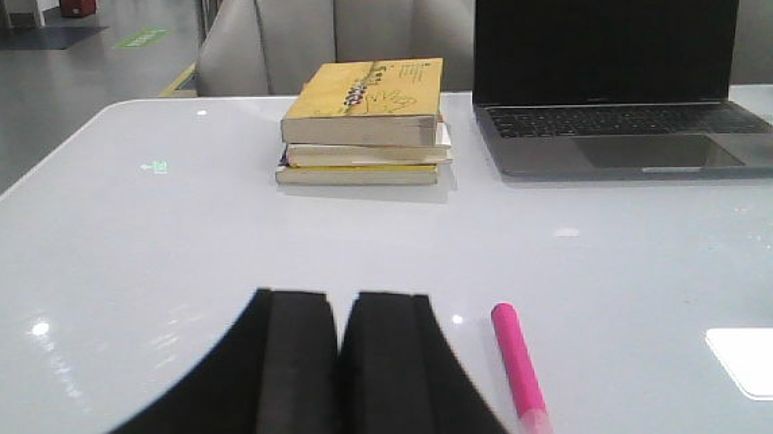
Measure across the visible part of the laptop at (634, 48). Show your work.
Actual size ≈ 29.5 cm
Edges: (475, 51), (732, 47)
Size in the image = √((732 - 475)² + (51 - 47)²) = 257 px
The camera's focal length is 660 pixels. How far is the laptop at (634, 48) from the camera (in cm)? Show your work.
Depth = focal length · actual size / size in the image = 660 · 29.5 / 257 = 75.8 cm
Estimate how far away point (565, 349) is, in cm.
39.7
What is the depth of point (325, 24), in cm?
115.9
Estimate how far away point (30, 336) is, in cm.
42.8
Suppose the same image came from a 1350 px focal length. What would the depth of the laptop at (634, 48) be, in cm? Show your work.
Depth = focal length · actual size / size in the image = 1350 · 29.5 / 257 = 155.0 cm
